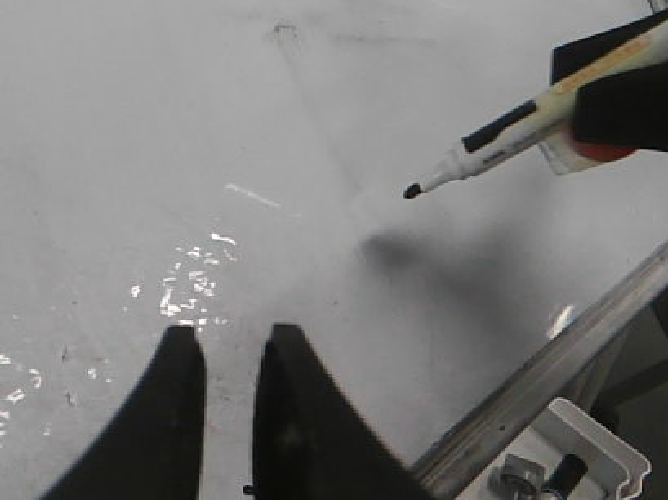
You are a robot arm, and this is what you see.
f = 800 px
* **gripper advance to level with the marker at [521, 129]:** 18 cm
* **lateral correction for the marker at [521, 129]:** Right
